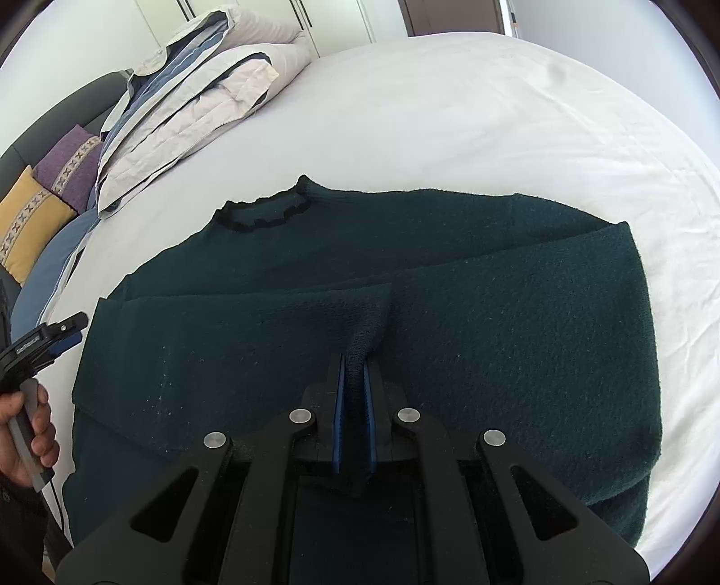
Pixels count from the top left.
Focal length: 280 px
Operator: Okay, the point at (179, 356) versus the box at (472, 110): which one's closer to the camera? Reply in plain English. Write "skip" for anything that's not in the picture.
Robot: skip
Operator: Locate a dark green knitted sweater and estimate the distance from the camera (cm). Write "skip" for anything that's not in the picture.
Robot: (451, 279), 14 cm
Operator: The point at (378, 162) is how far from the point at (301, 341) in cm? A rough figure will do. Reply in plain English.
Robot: ~18 cm
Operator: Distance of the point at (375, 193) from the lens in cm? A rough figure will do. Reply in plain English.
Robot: 20 cm or so.
